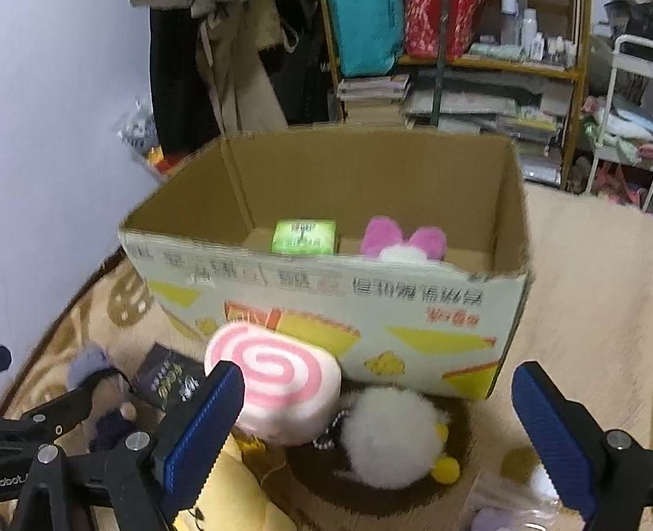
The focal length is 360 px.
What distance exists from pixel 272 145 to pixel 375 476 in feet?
0.833

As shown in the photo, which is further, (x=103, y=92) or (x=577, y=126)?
(x=103, y=92)

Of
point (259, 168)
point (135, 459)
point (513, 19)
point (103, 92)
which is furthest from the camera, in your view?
point (103, 92)

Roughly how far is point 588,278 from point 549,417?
0.243 metres

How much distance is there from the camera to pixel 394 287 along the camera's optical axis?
15.0 cm

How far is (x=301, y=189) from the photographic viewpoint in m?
0.310

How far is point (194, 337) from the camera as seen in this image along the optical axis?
0.898ft

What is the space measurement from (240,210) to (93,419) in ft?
0.759

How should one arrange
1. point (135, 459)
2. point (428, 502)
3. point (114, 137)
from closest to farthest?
point (135, 459) → point (428, 502) → point (114, 137)

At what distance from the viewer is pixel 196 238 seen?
29.3 cm

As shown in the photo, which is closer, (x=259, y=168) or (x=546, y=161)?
(x=259, y=168)

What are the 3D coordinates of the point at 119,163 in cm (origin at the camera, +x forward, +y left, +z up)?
(99.5, 67.7, 32.0)

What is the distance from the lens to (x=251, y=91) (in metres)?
0.932

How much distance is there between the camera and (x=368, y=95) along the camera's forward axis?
2.978 ft

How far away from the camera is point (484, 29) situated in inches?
30.44

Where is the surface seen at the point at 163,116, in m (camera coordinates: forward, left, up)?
(0.874, 0.464, 0.406)

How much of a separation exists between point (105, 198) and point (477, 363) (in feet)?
3.855

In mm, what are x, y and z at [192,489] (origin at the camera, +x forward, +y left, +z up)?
(71, 34, -53)

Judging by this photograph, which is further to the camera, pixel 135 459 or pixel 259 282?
pixel 259 282

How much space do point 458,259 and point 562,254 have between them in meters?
0.103

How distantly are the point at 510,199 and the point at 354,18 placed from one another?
0.777 meters

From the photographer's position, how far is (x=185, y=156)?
3.221ft

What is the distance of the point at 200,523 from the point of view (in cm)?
14.8
